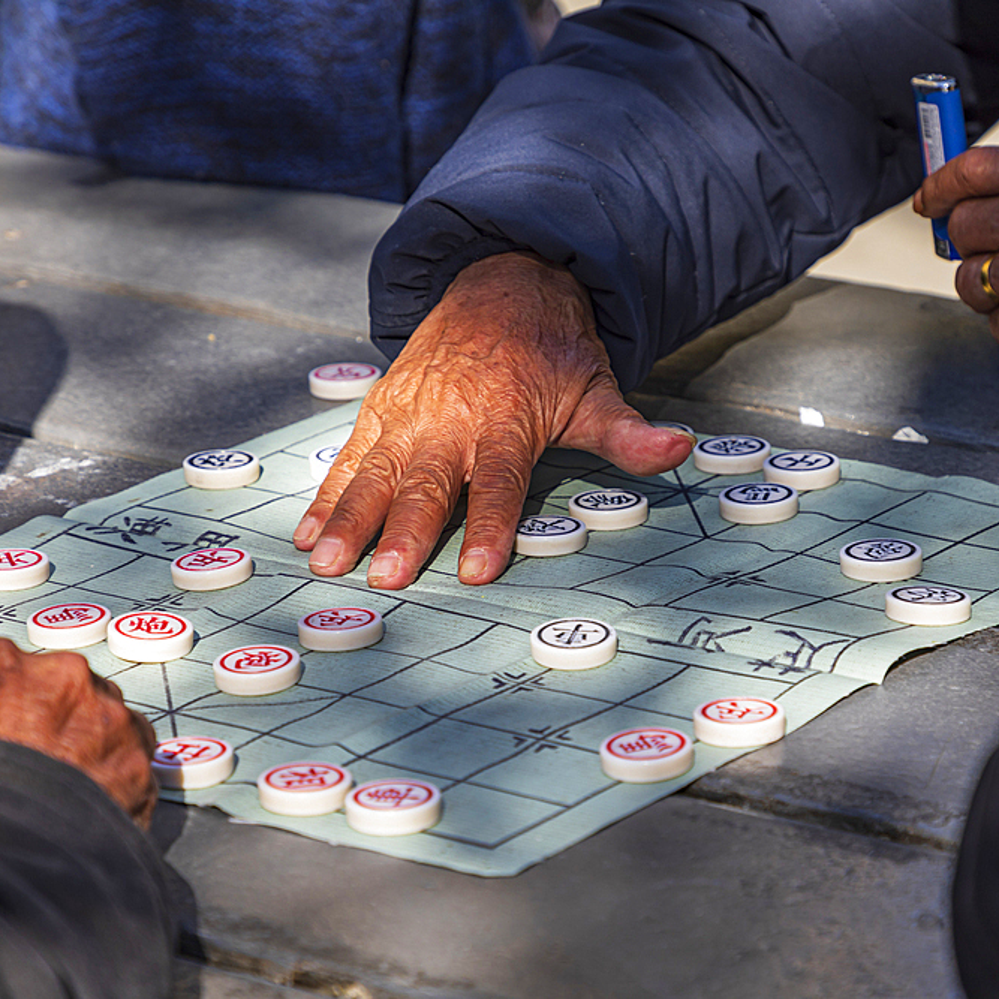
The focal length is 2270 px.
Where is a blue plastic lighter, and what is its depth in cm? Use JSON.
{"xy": [939, 137], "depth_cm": 95.4}
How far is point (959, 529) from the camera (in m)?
0.84
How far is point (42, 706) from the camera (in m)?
0.66
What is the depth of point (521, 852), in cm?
66.0
